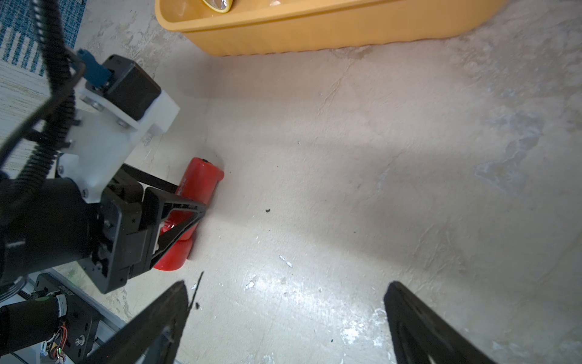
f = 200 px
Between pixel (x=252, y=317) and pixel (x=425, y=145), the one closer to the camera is pixel (x=425, y=145).
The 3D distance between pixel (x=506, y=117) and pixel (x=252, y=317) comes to 28.1 centimetres.
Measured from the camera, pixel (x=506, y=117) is 15.8 centimetres away.
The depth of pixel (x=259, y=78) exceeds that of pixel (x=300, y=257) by 5.3 centimetres.
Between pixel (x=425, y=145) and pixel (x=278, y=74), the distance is 17.5 centimetres.
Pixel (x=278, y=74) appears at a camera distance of 24.8 centimetres.
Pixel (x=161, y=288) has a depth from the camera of 27.3 centimetres.
